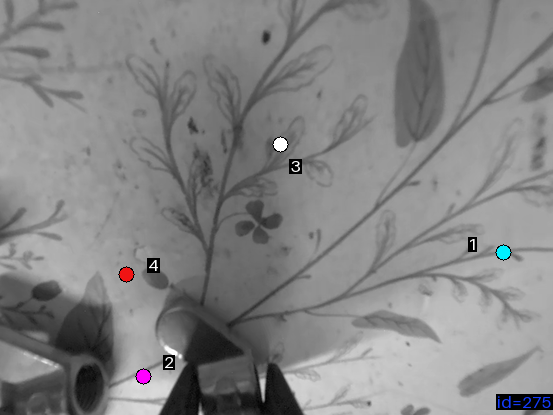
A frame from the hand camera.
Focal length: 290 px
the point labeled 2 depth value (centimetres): 8.8
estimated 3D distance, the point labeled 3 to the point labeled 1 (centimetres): 8.0
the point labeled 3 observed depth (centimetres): 7.4
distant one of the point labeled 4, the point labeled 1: point labeled 1
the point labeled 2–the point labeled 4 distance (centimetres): 3.7
